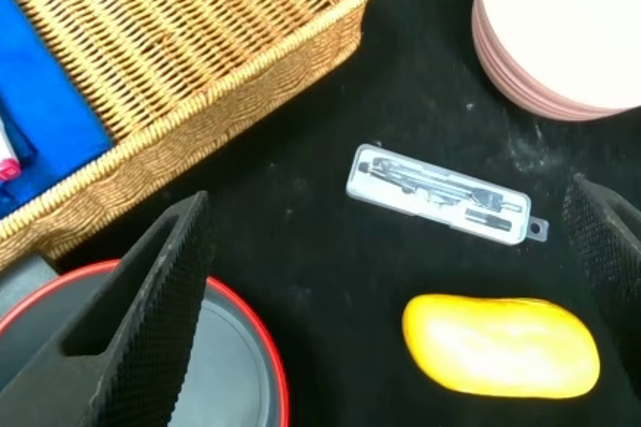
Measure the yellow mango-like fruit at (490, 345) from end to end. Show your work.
Actual span ≈ 11.1 cm
Edge pixels: (407, 342), (596, 351)
Span in the image = sqrt((596 - 407)^2 + (351 - 342)^2) = 189 px
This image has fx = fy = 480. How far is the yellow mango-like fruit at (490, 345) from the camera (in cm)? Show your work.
Depth = focal length * actual span / span in the image = 480 * 11.1 / 189 = 28.2 cm
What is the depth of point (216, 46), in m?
0.325
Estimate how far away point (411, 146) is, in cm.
33.6
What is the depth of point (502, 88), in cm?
32.8
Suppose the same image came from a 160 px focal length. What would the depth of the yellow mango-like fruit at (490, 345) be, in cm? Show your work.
Depth = focal length * actual span / span in the image = 160 * 11.1 / 189 = 9.4 cm
